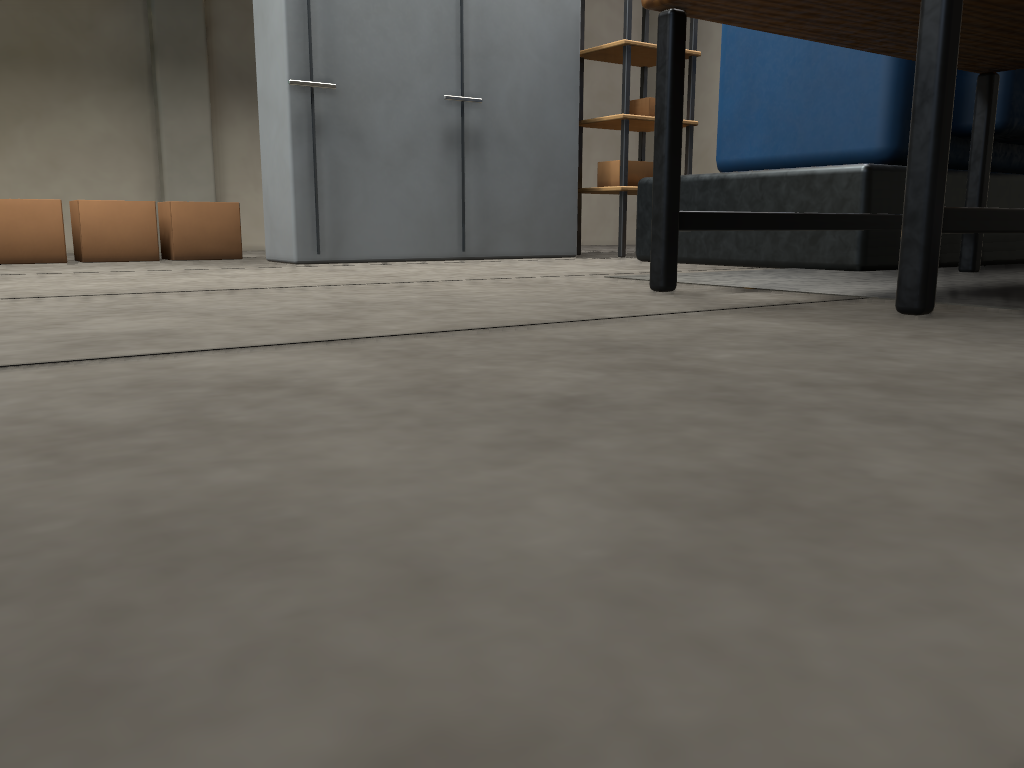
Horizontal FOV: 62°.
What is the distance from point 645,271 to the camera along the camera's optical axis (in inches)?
144.48

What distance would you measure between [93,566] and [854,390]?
86.0 cm

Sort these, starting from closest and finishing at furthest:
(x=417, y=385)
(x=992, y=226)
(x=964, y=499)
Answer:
(x=964, y=499) → (x=417, y=385) → (x=992, y=226)

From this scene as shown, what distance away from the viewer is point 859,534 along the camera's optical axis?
55.3 centimetres

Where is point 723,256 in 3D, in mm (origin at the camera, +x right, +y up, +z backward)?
(1031, 622, -4130)

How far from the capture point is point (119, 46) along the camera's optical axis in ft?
18.850

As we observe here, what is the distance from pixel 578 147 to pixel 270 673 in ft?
17.605

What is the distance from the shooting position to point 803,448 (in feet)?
2.513

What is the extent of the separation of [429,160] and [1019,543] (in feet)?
14.025

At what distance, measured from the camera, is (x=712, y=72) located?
761.9cm

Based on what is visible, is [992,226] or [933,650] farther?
[992,226]

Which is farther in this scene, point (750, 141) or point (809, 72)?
point (750, 141)

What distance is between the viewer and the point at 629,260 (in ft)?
15.748

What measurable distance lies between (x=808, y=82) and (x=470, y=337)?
10.796ft

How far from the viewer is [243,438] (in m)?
0.798

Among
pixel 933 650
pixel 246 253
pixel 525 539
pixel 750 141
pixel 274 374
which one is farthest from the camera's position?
pixel 246 253

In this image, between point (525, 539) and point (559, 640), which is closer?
point (559, 640)

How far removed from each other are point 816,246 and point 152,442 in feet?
11.200

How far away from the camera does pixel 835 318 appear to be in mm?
1834

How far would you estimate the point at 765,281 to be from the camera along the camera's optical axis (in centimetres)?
292.5

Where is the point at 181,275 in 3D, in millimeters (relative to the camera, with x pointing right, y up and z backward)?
(-1298, 426, -3328)

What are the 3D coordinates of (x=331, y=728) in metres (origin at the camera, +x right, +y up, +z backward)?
(-0.072, -0.138, -0.339)

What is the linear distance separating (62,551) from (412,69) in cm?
425.9
